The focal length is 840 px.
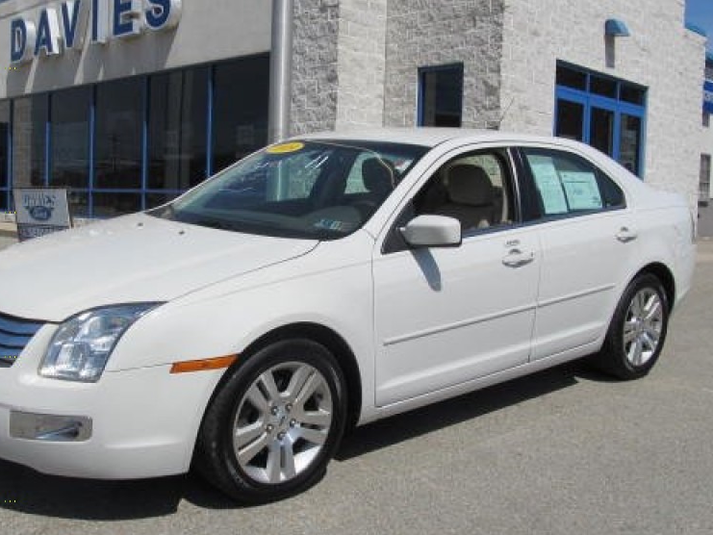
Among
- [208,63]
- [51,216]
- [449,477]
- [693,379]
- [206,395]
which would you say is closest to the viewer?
[206,395]

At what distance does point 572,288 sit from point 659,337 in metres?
1.31

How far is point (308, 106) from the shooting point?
12053mm

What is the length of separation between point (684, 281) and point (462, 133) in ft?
7.62

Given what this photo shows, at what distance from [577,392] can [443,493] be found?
202 centimetres

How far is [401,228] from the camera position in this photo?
4.06 meters

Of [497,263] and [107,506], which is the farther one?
[497,263]

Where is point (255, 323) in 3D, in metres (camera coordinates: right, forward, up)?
(-0.41, 3.37, -0.23)

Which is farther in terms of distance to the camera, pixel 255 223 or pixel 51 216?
pixel 51 216

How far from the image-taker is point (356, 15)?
11874 millimetres

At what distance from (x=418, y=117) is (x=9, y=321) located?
30.8ft

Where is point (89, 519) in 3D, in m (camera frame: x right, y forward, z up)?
(-1.08, 3.37, -1.02)

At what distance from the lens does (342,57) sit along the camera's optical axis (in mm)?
11683

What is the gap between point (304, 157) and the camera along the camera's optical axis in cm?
489

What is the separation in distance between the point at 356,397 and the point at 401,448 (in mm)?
589

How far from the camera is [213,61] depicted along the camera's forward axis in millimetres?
13805

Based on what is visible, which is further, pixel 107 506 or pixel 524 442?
pixel 524 442

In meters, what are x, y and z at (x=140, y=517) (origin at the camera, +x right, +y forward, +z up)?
(-0.88, 3.41, -1.02)

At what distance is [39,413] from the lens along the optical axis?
3136 millimetres

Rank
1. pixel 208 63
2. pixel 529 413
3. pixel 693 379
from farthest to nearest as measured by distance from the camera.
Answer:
pixel 208 63 → pixel 693 379 → pixel 529 413

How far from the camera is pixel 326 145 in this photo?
16.1 feet

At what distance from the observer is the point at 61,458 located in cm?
318

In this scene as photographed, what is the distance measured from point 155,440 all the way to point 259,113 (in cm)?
1057
